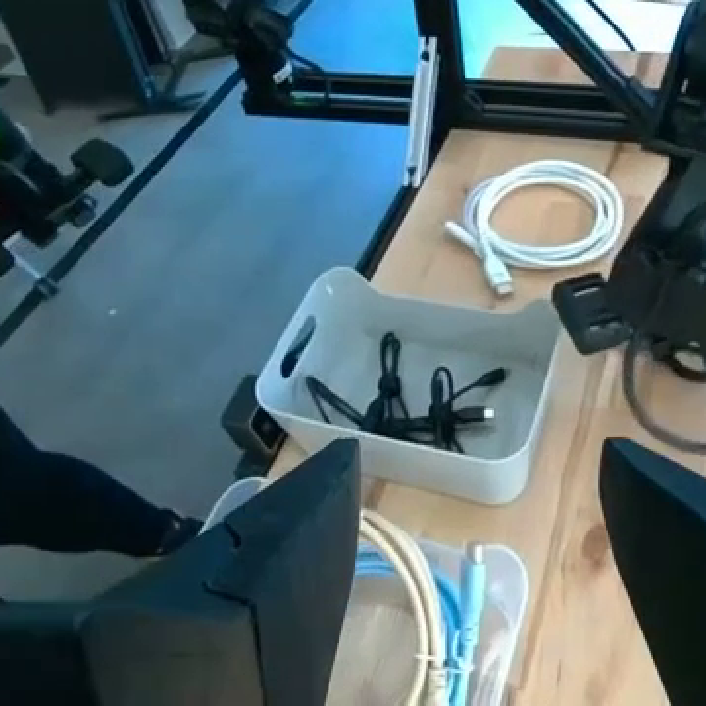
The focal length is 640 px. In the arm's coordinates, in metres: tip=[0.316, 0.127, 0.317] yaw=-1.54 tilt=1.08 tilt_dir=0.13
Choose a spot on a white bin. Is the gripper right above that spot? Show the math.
White bin: at (467, 340)
Going straight down, the gripper lands: below the image
Gap right in the image: about -0.033 m
Gap up in the image: about 0.293 m
Image right, in the arm's axes = (cos(yaw), sin(yaw)) = (cos(-1.54), sin(-1.54)) = (0.031, -1.000)
Image up, in the arm's axes = (-sin(yaw), cos(yaw)) = (1.000, 0.031)
Move = gap right * image right + gap up * image up = -0.033 * (0.031, -1.000) + 0.293 * (1.000, 0.031) = (0.292, 0.042) m
Goal = tip + move = (0.316, 0.127) + (0.292, 0.042) = (0.608, 0.169) m
Length of the move = sqrt(0.292^2 + 0.042^2) = 0.295 m
Lined up (within 0.02 m)? 0.295 >= 0.02, so no
